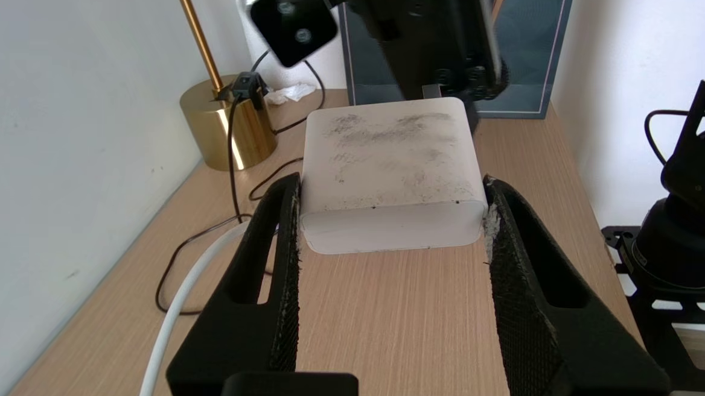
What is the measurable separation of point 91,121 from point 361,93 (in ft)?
1.292

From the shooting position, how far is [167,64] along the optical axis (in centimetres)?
55.8

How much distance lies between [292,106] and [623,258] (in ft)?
2.010

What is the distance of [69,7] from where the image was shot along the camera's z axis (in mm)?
415

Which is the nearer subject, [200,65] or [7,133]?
[7,133]

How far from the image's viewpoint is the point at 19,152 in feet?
1.208

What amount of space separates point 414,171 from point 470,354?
0.282m

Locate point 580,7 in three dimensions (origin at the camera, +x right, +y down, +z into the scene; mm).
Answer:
(355, -297, 605)

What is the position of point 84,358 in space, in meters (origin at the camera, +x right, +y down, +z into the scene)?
(-0.285, 0.171, 0.417)

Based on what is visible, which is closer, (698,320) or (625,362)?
(625,362)

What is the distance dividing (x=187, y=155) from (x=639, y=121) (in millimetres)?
770

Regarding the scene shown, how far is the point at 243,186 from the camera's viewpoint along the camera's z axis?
0.613 m

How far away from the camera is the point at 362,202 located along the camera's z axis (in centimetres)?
12.0

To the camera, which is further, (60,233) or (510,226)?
(60,233)

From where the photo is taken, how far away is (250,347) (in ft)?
0.251

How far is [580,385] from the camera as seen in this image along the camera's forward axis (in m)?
0.069

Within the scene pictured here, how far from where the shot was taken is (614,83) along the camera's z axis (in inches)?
25.96

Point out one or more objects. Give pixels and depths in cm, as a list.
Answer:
- adapter (391, 181): 12.3 cm
- desk (394, 319): 38.9 cm
